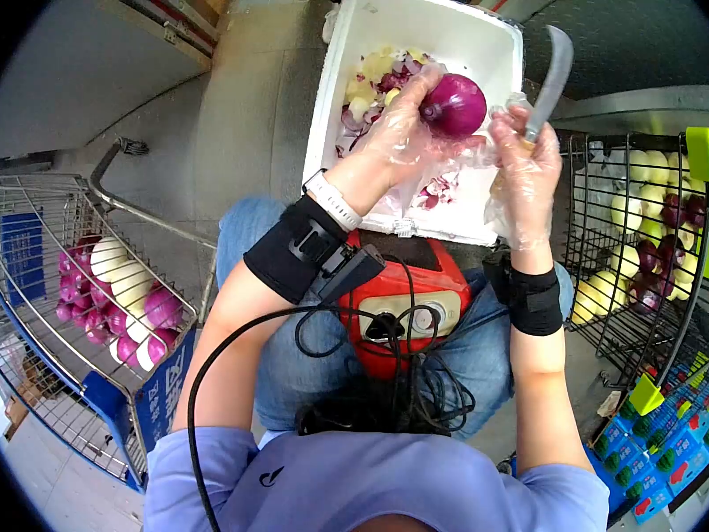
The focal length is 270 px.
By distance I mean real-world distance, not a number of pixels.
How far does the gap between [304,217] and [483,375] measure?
1.115ft

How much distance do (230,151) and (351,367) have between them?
0.793 m

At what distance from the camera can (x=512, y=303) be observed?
0.293 metres

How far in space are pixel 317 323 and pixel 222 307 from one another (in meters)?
0.134

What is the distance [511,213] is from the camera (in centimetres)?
22.8

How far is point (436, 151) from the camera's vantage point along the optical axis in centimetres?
27.0

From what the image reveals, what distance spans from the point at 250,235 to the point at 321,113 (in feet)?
1.093

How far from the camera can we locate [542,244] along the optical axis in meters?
0.228

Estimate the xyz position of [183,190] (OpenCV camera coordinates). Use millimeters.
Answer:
(-630, -268, 823)

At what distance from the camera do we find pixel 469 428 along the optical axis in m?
0.378

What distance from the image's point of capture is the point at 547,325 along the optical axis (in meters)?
0.259

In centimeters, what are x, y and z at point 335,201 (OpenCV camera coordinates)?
(-1.7, -5.6, 23.5)

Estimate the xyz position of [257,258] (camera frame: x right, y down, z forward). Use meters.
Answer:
(-0.092, -0.007, 0.247)

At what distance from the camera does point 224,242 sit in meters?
0.301

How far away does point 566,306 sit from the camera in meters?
0.320

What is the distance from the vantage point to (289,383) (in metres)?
0.342
